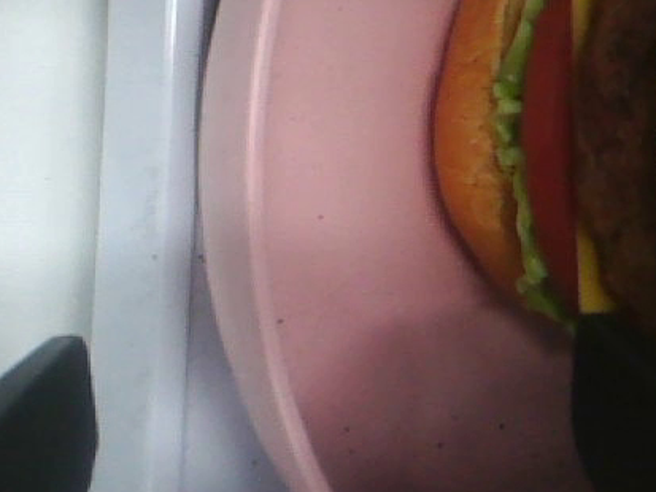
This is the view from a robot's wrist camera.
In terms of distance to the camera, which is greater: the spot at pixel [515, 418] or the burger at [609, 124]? The spot at pixel [515, 418].
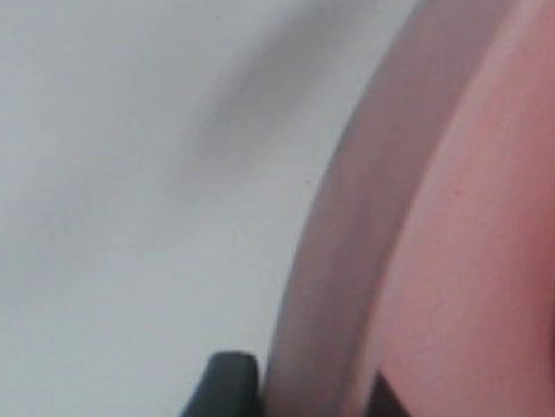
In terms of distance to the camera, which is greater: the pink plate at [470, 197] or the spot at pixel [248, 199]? The spot at pixel [248, 199].
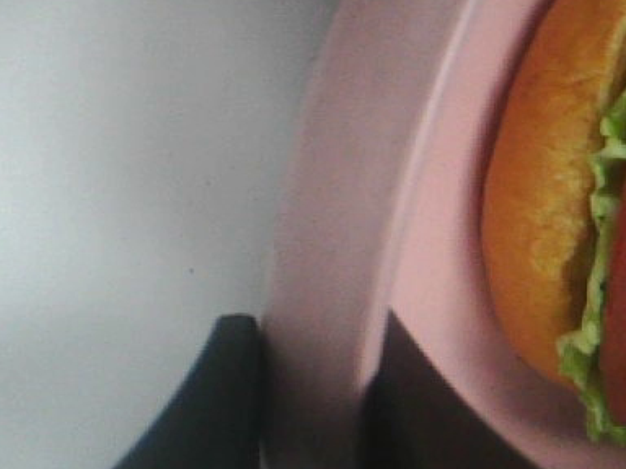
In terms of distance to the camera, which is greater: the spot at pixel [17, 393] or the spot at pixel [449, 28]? The spot at pixel [17, 393].
